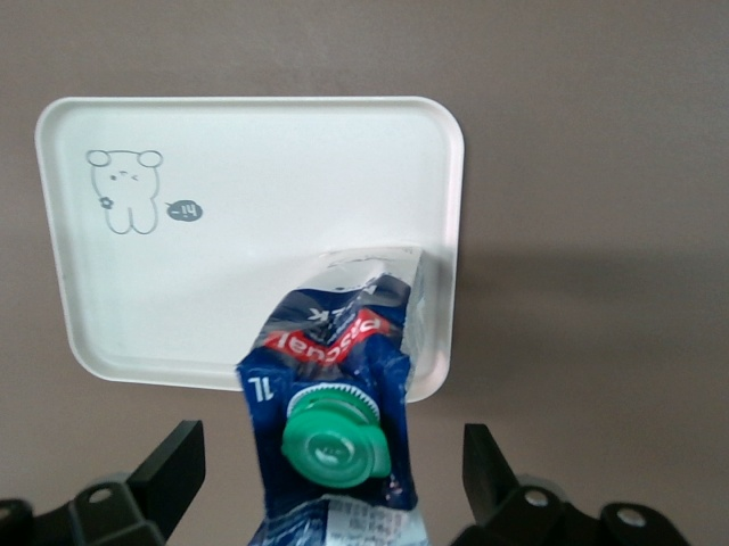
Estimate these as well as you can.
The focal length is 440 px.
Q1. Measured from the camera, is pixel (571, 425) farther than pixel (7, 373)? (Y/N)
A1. N.

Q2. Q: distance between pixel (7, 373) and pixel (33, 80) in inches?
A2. 10.0 inches

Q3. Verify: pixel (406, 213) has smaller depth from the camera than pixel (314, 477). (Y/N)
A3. N.

